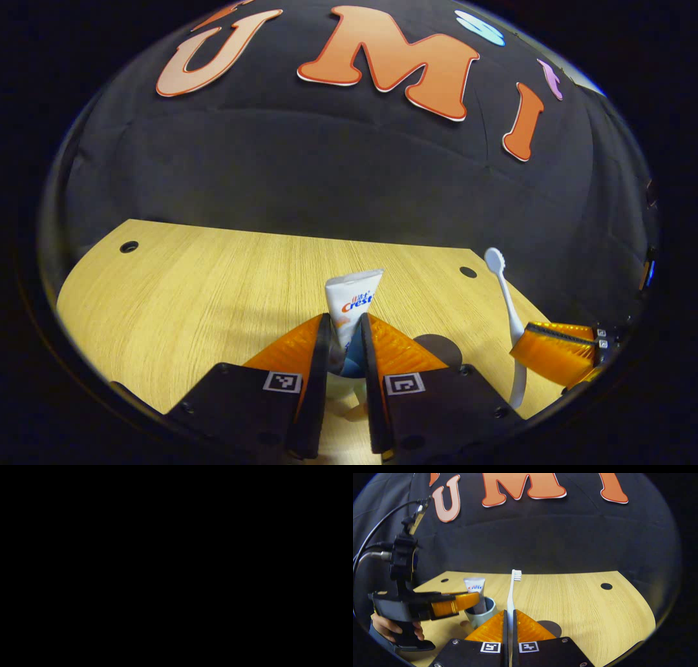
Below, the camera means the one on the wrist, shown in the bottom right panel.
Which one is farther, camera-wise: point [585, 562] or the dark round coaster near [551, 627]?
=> point [585, 562]
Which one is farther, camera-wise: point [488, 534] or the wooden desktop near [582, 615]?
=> point [488, 534]
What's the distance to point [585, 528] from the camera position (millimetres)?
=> 395 millimetres
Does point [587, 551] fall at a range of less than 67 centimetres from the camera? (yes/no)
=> yes
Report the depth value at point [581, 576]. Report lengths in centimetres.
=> 48.0 centimetres
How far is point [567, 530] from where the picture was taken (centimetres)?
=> 42.3 centimetres
